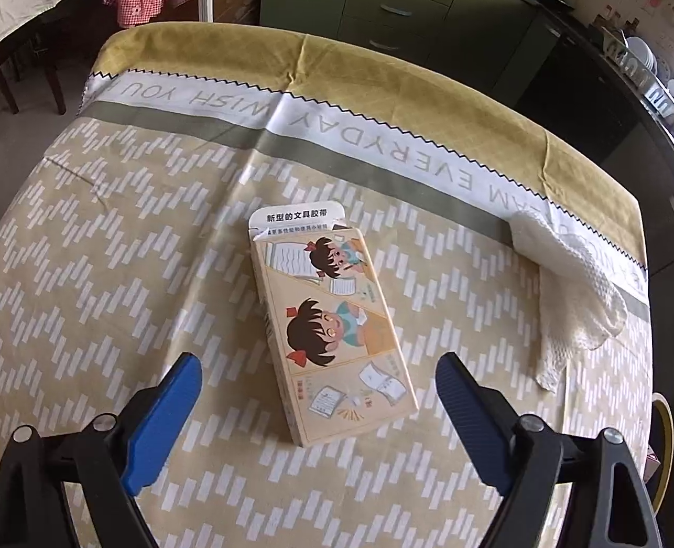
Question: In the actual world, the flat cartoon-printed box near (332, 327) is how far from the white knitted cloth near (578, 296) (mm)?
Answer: around 174 mm

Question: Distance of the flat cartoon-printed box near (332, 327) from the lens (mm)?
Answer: around 144 mm

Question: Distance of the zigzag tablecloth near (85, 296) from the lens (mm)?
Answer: around 137 mm

